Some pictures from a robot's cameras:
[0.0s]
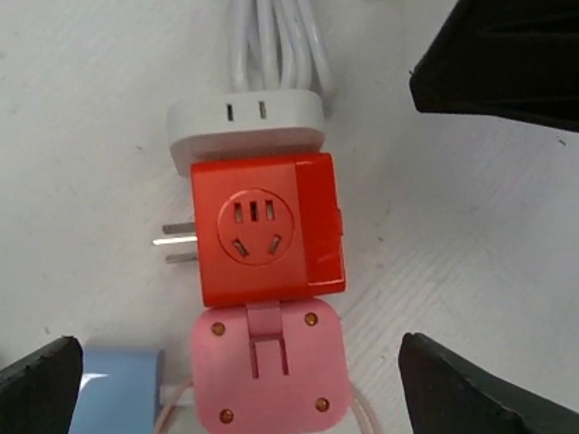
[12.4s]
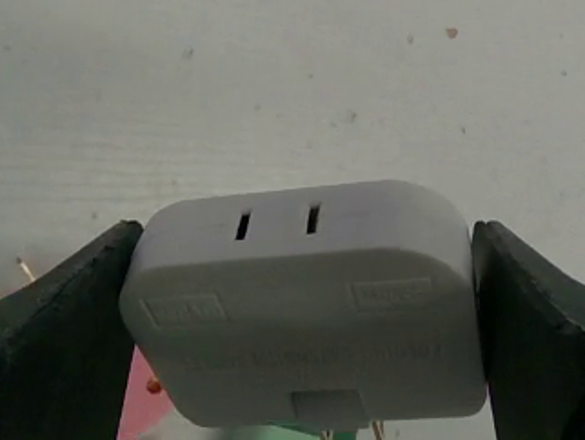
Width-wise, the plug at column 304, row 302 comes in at 6 centimeters.
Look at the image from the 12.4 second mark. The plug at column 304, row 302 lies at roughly 12 centimeters from the camera.
